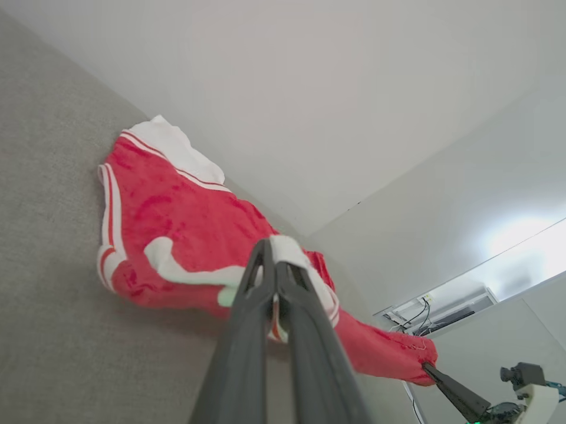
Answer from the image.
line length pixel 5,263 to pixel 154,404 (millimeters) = 127
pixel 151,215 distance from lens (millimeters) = 260
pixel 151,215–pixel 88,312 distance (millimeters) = 99
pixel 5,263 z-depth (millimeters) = 160
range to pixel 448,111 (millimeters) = 719
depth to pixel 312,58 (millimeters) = 556
